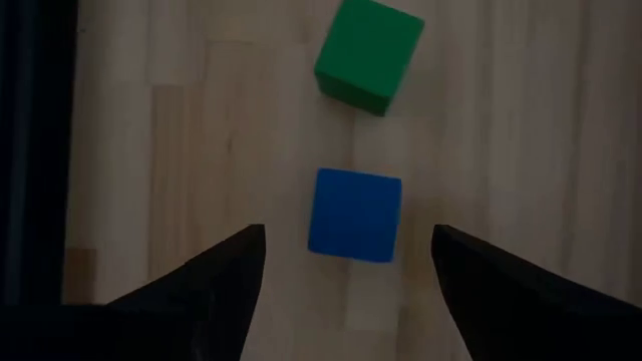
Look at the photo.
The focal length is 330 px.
Turn the image a quarter turn anticlockwise: which of the green cube seen at (368, 53) or the blue cube seen at (355, 214) is then nearer the left-hand edge?
the green cube

In a NumPy image array indexed as img[row, col] with row 0 at the top, is the row index of the green cube seen at (368, 53) larger than that of the blue cube seen at (355, 214)?
no

